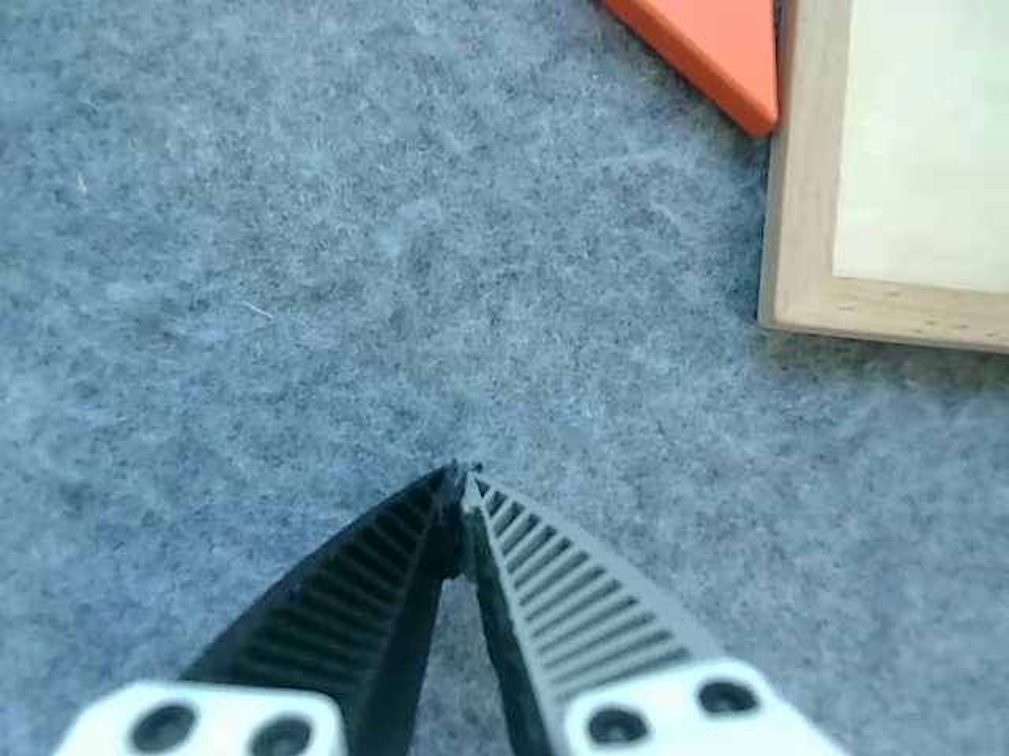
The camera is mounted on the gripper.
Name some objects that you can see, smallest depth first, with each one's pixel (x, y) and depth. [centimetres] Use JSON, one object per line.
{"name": "wooden tray", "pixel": [888, 219], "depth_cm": 12.4}
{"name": "orange triangle block", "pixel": [726, 49], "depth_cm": 12.4}

